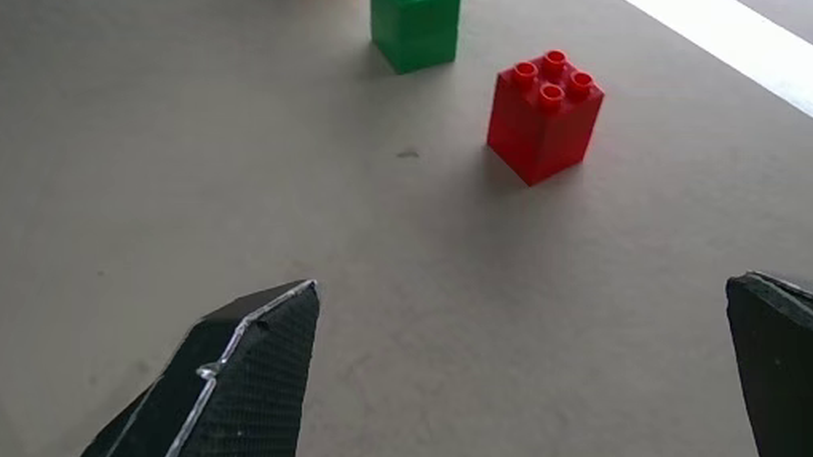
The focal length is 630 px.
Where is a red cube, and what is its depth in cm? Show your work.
Position in the image: (547, 104)
Edge pixels: (501, 156), (584, 73)
Apparent span = sqrt((584 - 501)^2 + (156 - 73)^2) = 117 px
Actual span ≈ 4.6 cm
Depth = focal length * actual span / apparent span = 630 * 4.6 / 117 = 24.8 cm
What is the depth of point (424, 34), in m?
0.28
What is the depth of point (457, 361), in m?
0.20
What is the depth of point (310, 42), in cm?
29.6
